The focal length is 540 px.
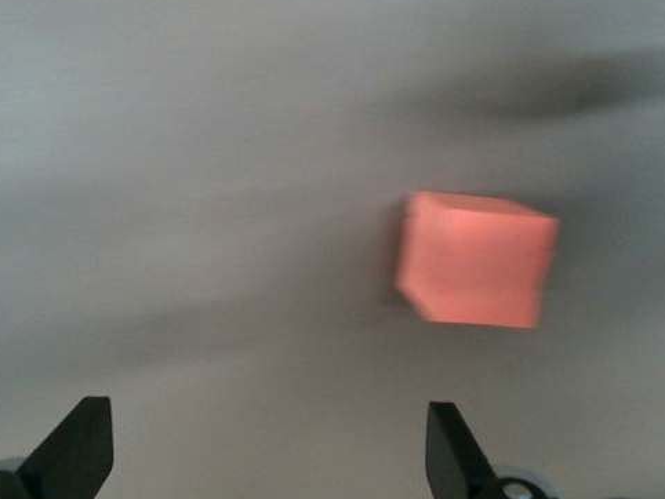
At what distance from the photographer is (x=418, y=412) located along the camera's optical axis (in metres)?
0.371

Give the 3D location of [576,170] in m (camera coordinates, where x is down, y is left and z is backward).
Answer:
(-0.050, -0.151, -0.338)

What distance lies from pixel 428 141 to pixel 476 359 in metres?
0.149

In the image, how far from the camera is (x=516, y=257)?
28.6cm

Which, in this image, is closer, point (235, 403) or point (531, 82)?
point (531, 82)

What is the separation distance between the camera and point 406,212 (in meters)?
0.332

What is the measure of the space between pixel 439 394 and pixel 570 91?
211 mm

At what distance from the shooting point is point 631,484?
0.404m

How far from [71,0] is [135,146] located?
8.5cm

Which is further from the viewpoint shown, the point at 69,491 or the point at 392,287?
the point at 392,287

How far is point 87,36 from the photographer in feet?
0.930

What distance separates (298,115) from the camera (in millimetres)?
309

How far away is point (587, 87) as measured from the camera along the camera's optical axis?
1.064ft

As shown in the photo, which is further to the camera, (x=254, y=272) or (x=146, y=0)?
(x=254, y=272)

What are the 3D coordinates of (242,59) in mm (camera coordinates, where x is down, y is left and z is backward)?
(-108, 51, -297)

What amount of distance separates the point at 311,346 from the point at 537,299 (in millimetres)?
151

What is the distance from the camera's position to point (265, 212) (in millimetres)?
322

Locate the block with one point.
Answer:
(475,259)
